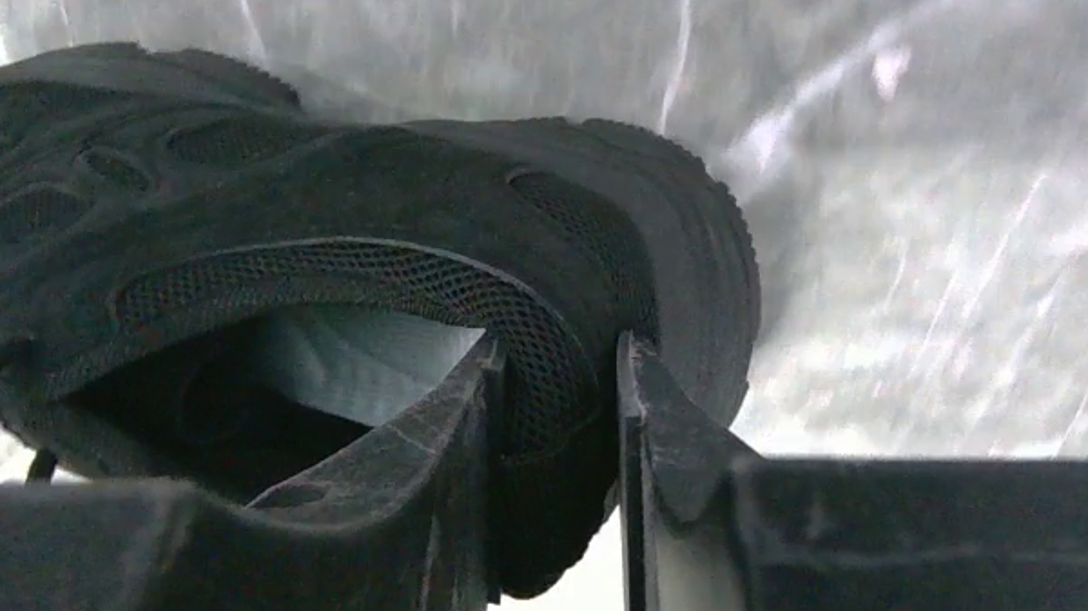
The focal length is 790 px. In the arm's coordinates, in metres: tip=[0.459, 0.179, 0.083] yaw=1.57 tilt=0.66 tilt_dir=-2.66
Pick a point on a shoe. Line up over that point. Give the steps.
Shoe: pixel (546, 231)
Going straight down, the gripper lands at: (571, 352)
Gap right in the image ≈ -0.006 m
Gap up in the image ≈ 0.023 m
Image right, in the arm's axes = (cos(yaw), sin(yaw)) = (cos(1.57), sin(1.57)) = (0.001, 1.000)
Image up, in the arm's axes = (-sin(yaw), cos(yaw)) = (-1.000, 0.001)
Move = gap right × image right + gap up × image up = -0.006 × (0.001, 1.000) + 0.023 × (-1.000, 0.001) = (-0.023, -0.006) m
New position = tip + move = (0.459, 0.179) + (-0.023, -0.006) = (0.436, 0.173) m
Distance to move = √((-0.023)² + (-0.006)²) = 0.024 m
Lined up to begin with (within 0.02 m)? 0.024 ≥ 0.02, so no
